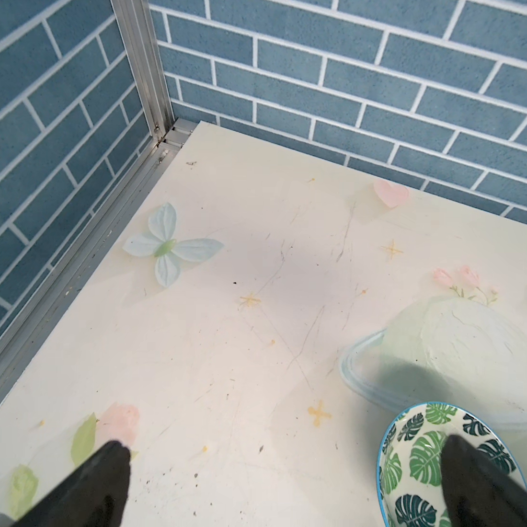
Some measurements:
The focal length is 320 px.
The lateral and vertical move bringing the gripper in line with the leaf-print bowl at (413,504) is 11 cm right and 22 cm down.
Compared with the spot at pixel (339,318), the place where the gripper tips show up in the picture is lower.
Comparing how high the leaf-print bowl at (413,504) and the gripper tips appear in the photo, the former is lower.
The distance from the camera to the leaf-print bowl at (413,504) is 28 cm.
